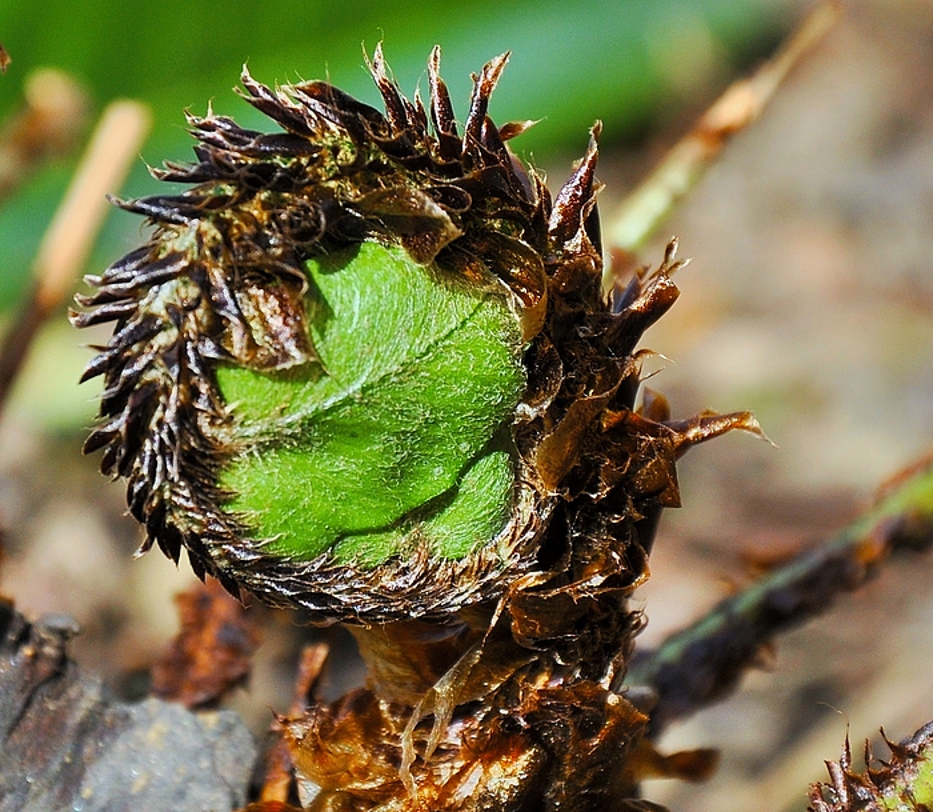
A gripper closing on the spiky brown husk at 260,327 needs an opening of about 2.7 cm.
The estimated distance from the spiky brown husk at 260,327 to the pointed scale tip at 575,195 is 1.5 cm.
